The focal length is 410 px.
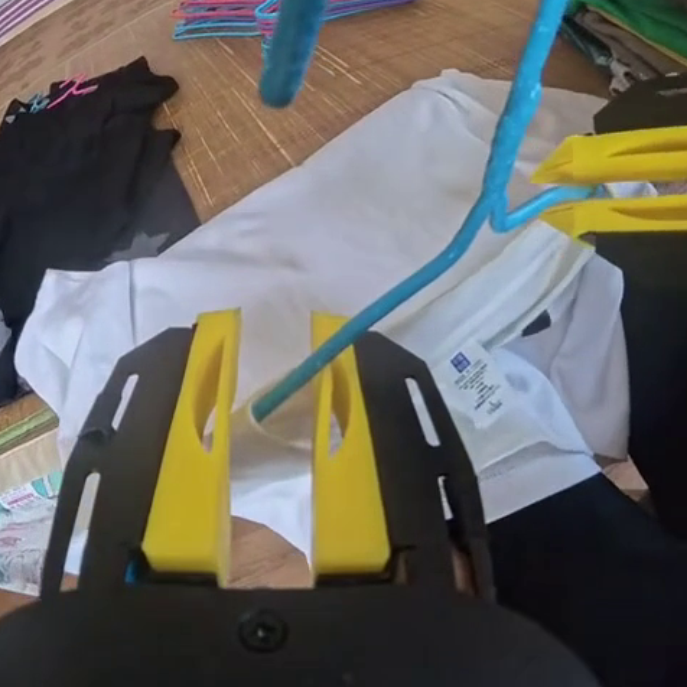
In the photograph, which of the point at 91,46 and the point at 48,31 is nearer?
the point at 91,46

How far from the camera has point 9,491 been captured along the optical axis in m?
0.32

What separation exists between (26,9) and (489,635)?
240.3 centimetres

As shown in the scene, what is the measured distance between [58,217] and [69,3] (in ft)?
5.99

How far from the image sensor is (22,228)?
43.8 centimetres

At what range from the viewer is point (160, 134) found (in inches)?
18.93

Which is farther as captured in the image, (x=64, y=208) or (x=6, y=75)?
(x=6, y=75)

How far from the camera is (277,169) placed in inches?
16.96

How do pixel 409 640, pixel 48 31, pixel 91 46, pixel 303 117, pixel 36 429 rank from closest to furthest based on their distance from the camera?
pixel 409 640
pixel 36 429
pixel 303 117
pixel 91 46
pixel 48 31

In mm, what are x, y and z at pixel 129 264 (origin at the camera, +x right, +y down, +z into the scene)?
(-216, -78, 371)

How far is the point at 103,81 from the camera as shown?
59.0 centimetres

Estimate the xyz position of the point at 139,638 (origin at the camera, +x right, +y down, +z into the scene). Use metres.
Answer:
(-0.026, 0.042, 0.044)

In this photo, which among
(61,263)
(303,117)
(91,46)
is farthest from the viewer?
(91,46)

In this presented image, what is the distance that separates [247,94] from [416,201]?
344 millimetres

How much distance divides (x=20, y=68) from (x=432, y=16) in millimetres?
1353

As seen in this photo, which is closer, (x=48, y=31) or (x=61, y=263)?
(x=61, y=263)

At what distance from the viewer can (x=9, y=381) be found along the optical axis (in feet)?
1.14

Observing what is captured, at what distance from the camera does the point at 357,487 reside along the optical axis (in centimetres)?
7.6

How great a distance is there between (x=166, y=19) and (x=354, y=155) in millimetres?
848

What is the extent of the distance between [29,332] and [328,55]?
0.57 metres

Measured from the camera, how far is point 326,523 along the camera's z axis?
0.227ft

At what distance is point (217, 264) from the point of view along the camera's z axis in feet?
1.18

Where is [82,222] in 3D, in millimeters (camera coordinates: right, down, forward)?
(-321, -147, 424)
